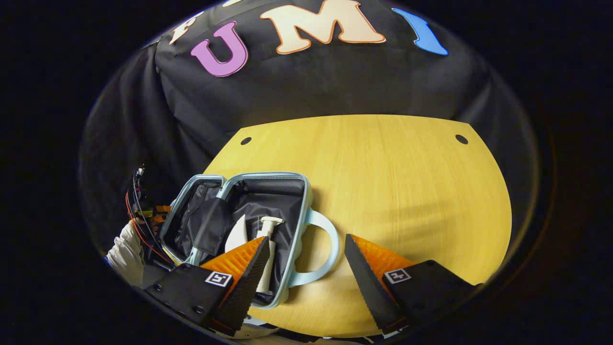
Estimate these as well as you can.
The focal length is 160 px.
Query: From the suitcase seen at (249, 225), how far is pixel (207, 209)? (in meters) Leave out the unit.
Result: 0.110
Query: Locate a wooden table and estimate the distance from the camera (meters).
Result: (392, 182), 0.318 m
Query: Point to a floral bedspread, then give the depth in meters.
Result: can't see any floral bedspread
